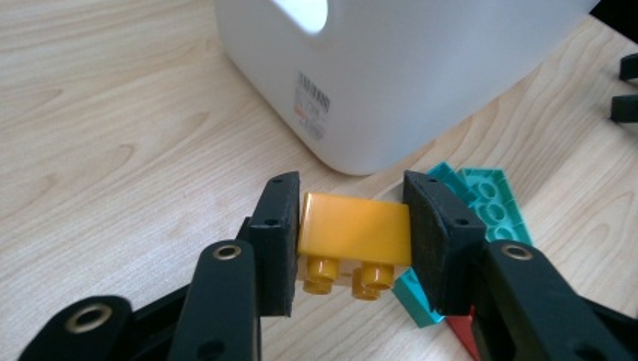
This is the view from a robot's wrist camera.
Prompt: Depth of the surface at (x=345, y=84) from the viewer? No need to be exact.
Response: The depth is 6 inches.

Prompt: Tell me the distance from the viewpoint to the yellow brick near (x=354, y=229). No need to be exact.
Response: I'd say 4 inches.

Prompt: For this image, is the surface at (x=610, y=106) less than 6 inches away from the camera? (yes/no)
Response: No.

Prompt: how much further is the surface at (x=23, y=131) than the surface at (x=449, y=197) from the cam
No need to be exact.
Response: The surface at (x=23, y=131) sits 4 inches further back.

